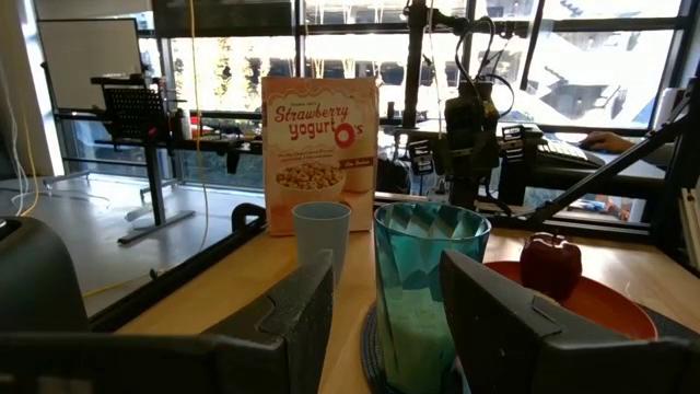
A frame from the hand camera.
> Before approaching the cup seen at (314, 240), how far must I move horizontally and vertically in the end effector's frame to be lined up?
2.4 inches to the left; 5.7 inches down
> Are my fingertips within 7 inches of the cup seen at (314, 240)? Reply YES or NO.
NO
